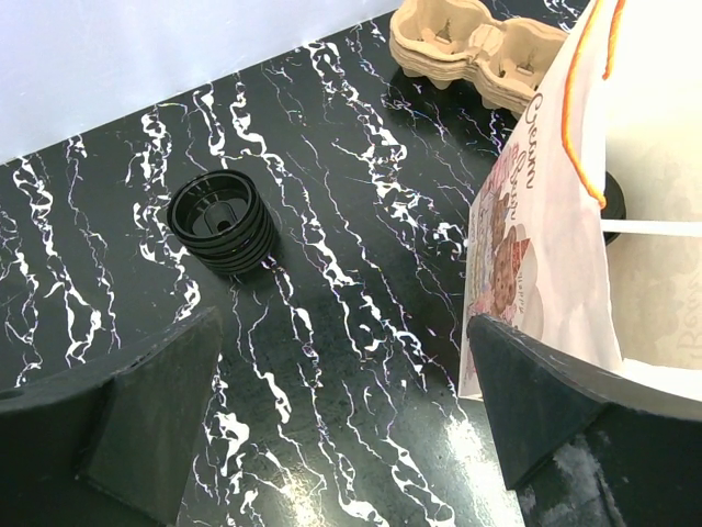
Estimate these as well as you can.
By how much should the gripper move forward to bring its tips level with the bag at (540, 271), in millimetres? Answer in a sentence.

It's 73 millimeters.

If I wanted my jaws lined up with the bag at (540, 271), how far would I slide sideways, in millimetres? Tell me briefly.

107 millimeters right, more or less.

